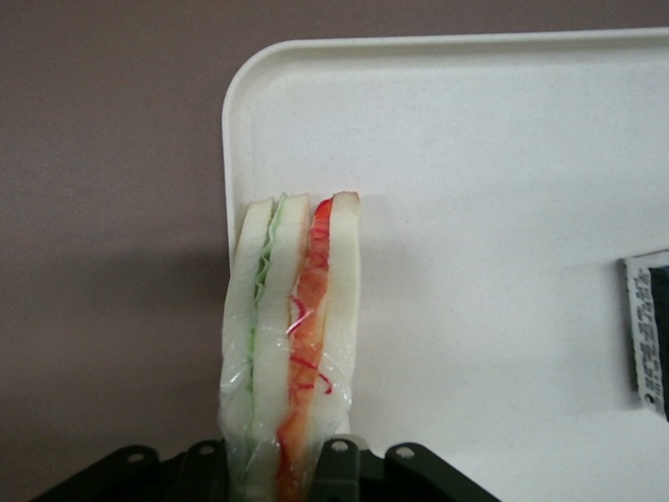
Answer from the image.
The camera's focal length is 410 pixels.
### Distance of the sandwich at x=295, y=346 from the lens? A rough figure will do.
Measured from the camera, the sandwich at x=295, y=346 is 132 mm away.

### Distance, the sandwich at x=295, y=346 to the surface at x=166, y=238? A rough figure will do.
The vector from the sandwich at x=295, y=346 to the surface at x=166, y=238 has a length of 107 mm.

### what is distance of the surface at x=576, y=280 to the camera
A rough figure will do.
The distance between the lens and the surface at x=576, y=280 is 198 mm.

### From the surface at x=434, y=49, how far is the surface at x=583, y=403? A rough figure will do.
The surface at x=434, y=49 and the surface at x=583, y=403 sit about 189 mm from each other.

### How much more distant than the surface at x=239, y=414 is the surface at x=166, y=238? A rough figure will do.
The depth gap between the surface at x=239, y=414 and the farther surface at x=166, y=238 is 79 mm.

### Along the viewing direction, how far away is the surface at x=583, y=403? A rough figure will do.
The distance from the camera to the surface at x=583, y=403 is 204 mm.

